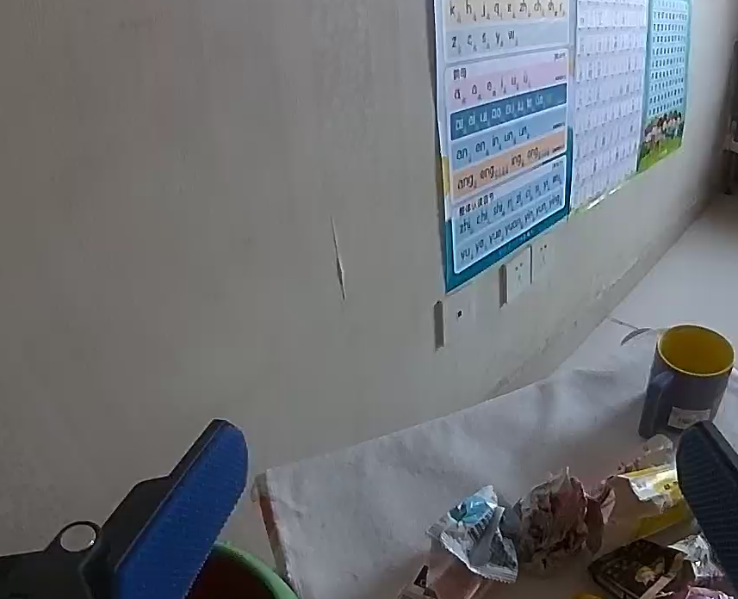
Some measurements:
camera-to-pixel (487, 280) distance: 917 mm
lens-to-pixel (412, 515) distance: 444 mm
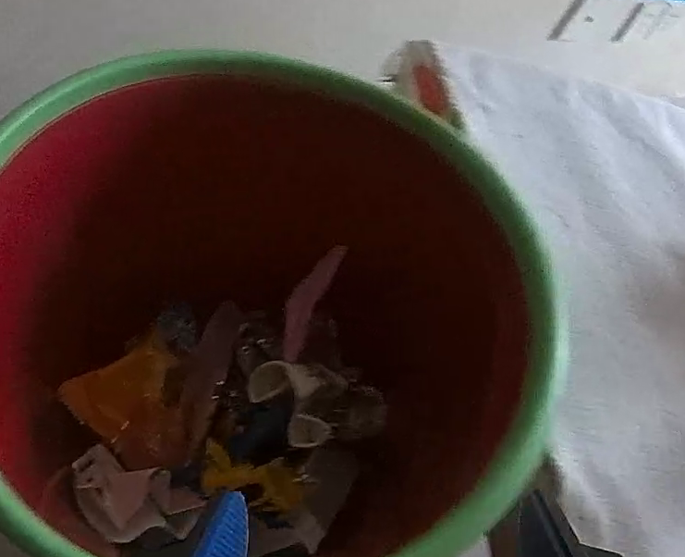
camera-to-pixel (521, 372) distance: 200 mm
lens-to-pixel (495, 289) distance: 237 mm
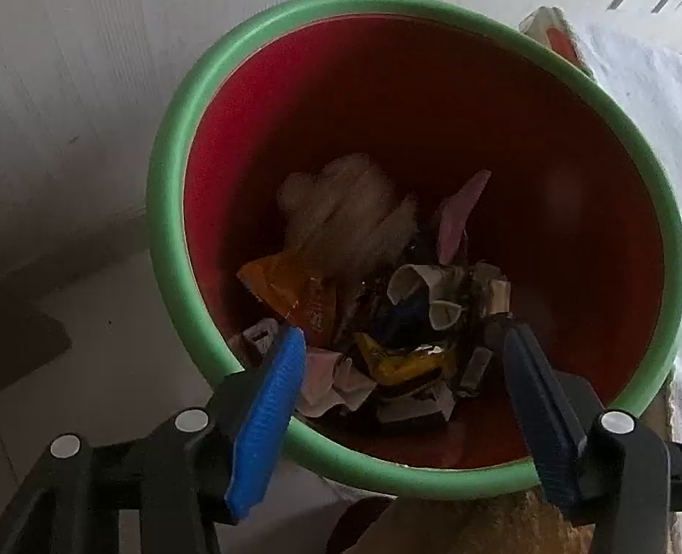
camera-to-pixel (546, 235) distance: 267 mm
lens-to-pixel (666, 337) distance: 157 mm
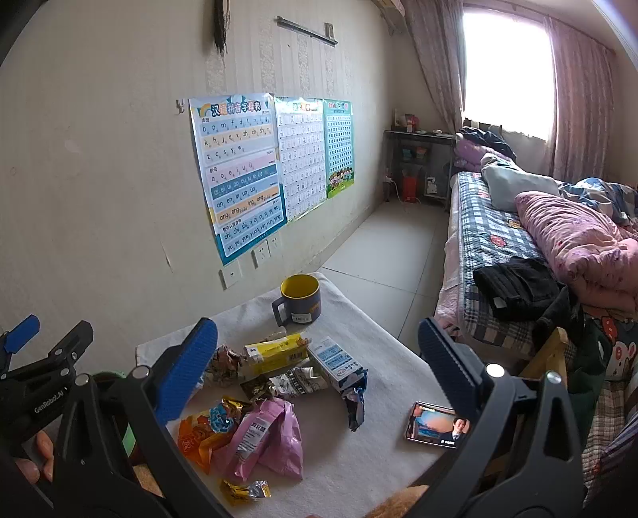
camera-to-pixel (391, 185) distance: 2293 mm
lens-to-pixel (243, 373) distance: 390 mm
